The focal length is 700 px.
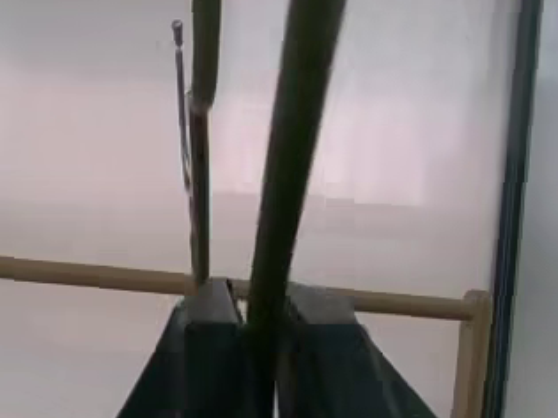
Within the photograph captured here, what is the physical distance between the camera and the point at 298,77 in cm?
6.3

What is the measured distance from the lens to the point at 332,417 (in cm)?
6.7

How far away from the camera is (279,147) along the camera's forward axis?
0.223 ft

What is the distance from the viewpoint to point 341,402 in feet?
0.226

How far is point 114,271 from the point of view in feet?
2.649

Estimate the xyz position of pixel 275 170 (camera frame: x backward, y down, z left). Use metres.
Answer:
(-0.069, -0.004, 0.001)

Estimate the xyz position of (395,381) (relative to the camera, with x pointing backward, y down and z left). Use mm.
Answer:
(-74, 18, -12)

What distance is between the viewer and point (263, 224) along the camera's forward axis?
73 millimetres

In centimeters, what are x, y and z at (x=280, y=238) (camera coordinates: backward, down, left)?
(-7.3, 0.3, 0.0)

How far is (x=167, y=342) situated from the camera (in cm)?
7.7

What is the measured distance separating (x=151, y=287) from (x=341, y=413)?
2.480 ft

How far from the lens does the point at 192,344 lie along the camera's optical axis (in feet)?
0.249

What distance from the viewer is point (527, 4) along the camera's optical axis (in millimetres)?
1495
